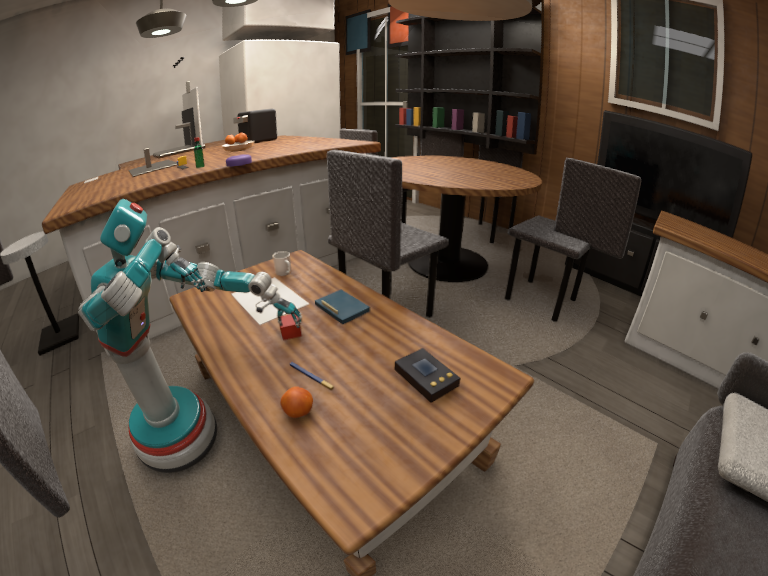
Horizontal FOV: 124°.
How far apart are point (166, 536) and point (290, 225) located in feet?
6.299

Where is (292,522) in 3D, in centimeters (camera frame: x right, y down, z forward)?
(-31.3, 80.1, 100.2)

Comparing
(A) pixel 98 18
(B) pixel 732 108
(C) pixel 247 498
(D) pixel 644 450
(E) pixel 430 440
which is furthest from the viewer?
(A) pixel 98 18

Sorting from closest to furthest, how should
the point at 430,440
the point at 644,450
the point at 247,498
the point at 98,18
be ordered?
the point at 430,440, the point at 247,498, the point at 644,450, the point at 98,18

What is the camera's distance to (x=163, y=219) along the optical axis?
5.502ft

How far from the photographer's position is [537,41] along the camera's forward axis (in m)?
2.308

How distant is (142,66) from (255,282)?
3.839 m

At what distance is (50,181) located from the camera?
2541 millimetres

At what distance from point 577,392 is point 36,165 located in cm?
513.2

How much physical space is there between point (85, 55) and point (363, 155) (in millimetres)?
3766

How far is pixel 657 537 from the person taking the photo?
0.688 metres

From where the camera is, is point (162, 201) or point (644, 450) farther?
point (162, 201)

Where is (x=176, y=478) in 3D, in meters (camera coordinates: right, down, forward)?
(-0.817, 0.750, 1.090)

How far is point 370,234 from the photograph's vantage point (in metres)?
1.590

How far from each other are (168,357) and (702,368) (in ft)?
10.115

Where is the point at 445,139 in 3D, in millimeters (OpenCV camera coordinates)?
(622, -1502, 3338)

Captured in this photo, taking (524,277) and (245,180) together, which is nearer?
(245,180)

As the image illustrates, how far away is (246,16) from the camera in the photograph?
106.20 inches

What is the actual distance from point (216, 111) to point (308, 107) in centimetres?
123.4

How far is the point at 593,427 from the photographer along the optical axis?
4.317 ft

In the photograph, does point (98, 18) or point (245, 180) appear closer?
point (245, 180)

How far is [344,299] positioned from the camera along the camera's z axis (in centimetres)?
135.7

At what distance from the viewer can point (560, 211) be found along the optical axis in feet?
6.412
